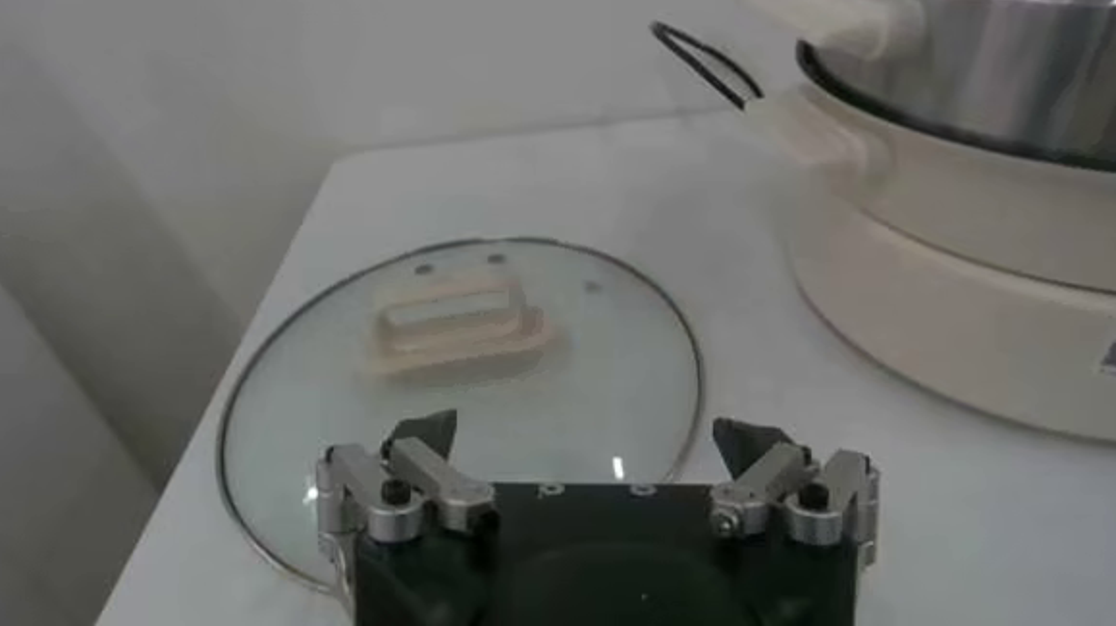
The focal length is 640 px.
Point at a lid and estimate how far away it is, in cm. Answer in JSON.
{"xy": [517, 332], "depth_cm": 36.3}
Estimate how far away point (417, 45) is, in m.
0.60
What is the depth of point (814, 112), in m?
0.33
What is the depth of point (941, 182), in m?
0.29
